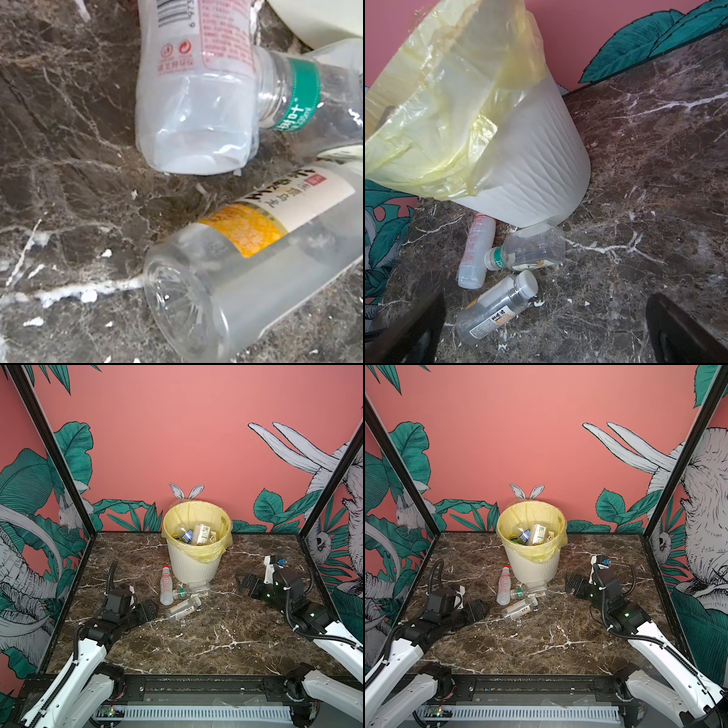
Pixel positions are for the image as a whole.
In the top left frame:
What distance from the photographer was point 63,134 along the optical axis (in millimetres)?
210

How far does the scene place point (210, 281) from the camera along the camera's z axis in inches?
7.39

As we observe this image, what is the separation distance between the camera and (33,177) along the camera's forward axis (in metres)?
0.200

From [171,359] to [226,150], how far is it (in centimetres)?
11.2

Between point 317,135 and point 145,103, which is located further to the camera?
point 317,135

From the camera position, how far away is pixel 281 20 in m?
0.302

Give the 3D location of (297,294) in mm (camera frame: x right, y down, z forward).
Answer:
(51, 48, 212)

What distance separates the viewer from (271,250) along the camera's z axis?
8.07 inches

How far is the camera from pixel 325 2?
0.271 meters

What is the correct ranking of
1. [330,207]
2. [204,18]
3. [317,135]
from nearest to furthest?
[204,18], [330,207], [317,135]

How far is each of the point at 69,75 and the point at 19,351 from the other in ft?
0.392

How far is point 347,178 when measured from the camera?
248mm

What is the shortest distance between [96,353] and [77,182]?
0.076m

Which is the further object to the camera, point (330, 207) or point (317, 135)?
point (317, 135)

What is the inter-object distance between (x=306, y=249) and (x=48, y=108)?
0.134m

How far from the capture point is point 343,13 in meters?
0.272

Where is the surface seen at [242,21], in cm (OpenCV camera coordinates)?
(2.5, -6.5, 20.1)

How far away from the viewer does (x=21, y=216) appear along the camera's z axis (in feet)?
0.643

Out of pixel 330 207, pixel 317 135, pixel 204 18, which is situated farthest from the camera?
pixel 317 135

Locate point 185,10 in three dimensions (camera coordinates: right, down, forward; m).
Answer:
(0.001, -0.067, 0.191)

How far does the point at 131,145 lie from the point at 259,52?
7.9 cm

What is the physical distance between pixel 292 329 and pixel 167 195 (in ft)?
0.389
